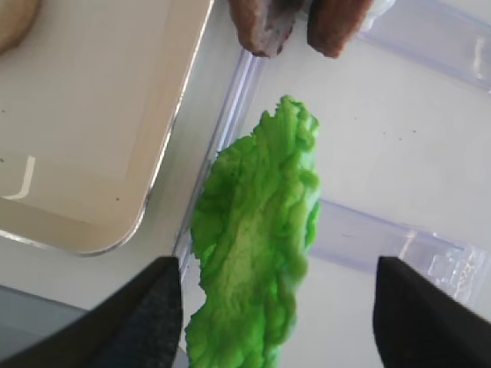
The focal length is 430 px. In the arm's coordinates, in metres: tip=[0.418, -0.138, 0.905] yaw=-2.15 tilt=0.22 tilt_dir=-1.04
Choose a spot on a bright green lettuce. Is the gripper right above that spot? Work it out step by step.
Bright green lettuce: at (244, 230)
Where the gripper would land: (277, 284)
Gap right in the image ≈ -0.008 m
Gap up in the image ≈ 0.001 m
Image right, in the arm's axes = (cos(yaw), sin(yaw)) = (cos(-2.15), sin(-2.15)) = (-0.547, -0.837)
Image up, in the arm's axes = (-sin(yaw), cos(yaw)) = (0.837, -0.547)
Move = gap right × image right + gap up × image up = -0.008 × (-0.547, -0.837) + 0.001 × (0.837, -0.547) = (0.005, 0.006) m
New position = tip + move = (0.418, -0.138) + (0.005, 0.006) = (0.423, -0.132) m
Distance to move = √(0.005² + 0.006²) = 0.008 m
Lined up (within 0.02 m)? 0.008 < 0.02, so yes
